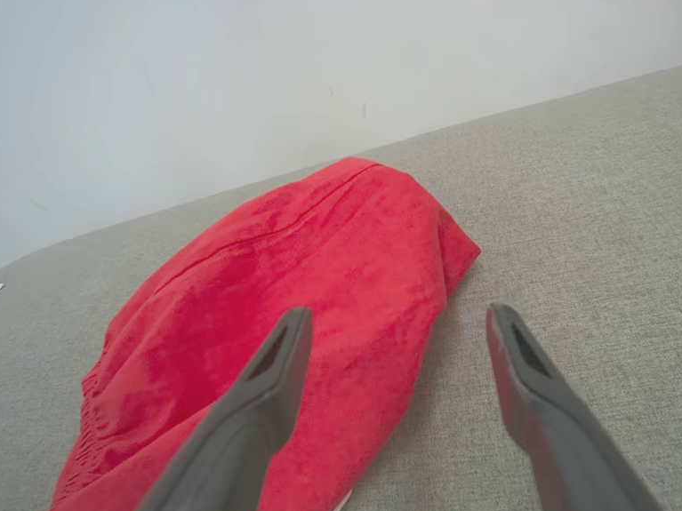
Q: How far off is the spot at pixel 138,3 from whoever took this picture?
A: It's about 25.0 in away.
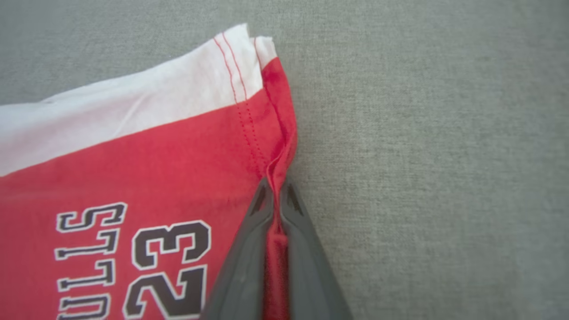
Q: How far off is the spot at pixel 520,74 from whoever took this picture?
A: It's about 4.5 in away.
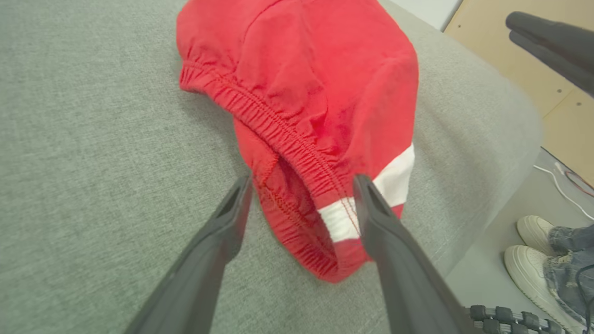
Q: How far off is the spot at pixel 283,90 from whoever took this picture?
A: It's about 6.1 in away.
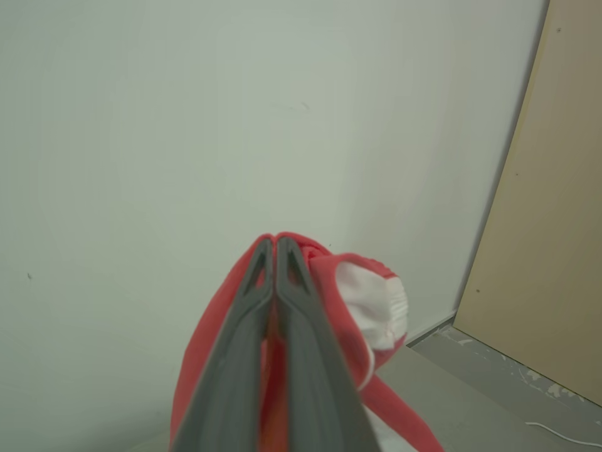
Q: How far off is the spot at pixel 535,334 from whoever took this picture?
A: It's about 47.1 in away.
